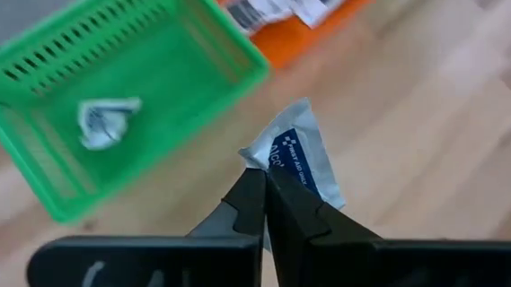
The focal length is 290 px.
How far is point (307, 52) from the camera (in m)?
0.253
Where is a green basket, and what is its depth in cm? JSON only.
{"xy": [145, 42], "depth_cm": 23.7}
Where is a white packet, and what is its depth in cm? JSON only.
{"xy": [259, 6], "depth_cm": 24.9}
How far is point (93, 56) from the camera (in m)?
0.218
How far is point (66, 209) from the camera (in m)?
0.158
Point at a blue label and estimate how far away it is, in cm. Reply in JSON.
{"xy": [286, 155], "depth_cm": 10.4}
